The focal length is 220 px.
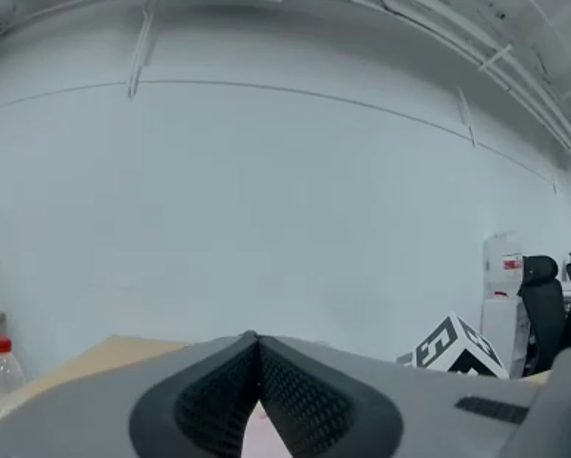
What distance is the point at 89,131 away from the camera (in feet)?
3.001

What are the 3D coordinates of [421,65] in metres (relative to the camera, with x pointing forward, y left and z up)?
(1.666, -1.312, 1.508)

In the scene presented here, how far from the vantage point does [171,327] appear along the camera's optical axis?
93.1 cm

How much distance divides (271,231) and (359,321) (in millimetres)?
701

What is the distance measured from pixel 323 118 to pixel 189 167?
2.748ft

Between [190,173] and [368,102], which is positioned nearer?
[190,173]

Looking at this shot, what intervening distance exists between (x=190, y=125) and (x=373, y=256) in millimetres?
1247

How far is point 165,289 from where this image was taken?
946 mm

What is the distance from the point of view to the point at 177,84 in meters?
1.075

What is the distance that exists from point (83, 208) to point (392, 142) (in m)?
1.891

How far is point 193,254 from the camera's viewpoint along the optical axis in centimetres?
100.1

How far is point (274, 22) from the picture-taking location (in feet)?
4.416

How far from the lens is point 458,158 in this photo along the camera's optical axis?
1564 mm

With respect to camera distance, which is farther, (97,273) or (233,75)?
(233,75)

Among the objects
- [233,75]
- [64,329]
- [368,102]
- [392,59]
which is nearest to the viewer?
[64,329]

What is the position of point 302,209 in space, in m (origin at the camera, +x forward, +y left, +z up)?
(1.164, -0.089, 0.100)

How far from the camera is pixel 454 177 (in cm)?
151.3

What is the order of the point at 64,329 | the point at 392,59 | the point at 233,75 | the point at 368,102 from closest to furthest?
the point at 64,329 < the point at 233,75 < the point at 368,102 < the point at 392,59

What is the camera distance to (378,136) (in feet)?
4.474

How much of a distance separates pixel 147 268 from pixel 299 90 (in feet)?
4.402

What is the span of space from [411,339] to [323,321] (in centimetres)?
65.0

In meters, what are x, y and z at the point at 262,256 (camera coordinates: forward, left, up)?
(1.083, 0.111, -0.138)
